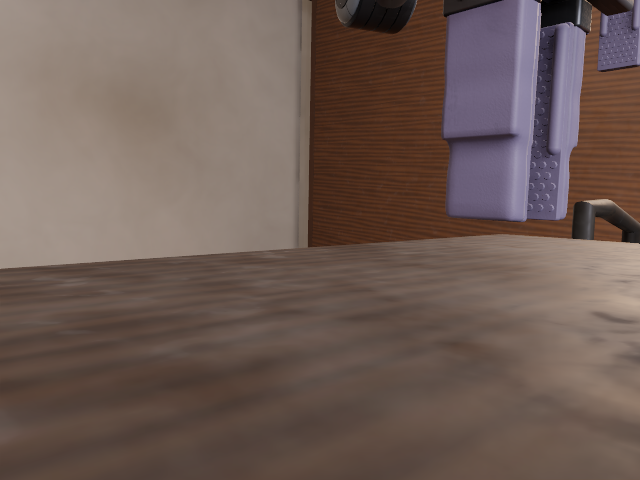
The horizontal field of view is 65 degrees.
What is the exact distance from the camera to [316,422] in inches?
4.29

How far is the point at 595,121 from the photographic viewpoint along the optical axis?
185.2cm

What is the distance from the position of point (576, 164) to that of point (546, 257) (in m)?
1.683

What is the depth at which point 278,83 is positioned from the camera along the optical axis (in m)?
3.138

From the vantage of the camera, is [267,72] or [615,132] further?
[267,72]

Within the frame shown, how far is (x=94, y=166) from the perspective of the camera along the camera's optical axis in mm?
2433

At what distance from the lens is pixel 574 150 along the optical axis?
1.911 m

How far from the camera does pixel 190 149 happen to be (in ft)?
9.080

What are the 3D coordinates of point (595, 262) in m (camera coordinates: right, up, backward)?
(0.229, -0.019, -0.415)

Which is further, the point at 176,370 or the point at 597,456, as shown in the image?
the point at 176,370

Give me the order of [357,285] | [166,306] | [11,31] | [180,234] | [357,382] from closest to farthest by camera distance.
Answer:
1. [357,382]
2. [166,306]
3. [357,285]
4. [11,31]
5. [180,234]

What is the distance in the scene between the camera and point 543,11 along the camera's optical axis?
0.198m

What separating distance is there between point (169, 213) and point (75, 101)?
0.706 meters

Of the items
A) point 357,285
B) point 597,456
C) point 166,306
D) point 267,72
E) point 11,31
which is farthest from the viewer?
point 267,72

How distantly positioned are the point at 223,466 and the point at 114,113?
2.674m

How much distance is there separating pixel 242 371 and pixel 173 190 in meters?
2.709

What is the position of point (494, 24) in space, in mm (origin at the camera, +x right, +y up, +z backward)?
(59, 73, -168)

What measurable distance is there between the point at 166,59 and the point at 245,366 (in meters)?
2.795

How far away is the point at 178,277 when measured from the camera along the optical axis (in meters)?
0.299

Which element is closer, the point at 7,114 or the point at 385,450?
the point at 385,450

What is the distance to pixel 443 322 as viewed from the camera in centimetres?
20.1

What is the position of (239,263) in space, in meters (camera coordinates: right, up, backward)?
(-0.059, -0.017, -0.367)

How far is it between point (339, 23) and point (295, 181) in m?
0.998
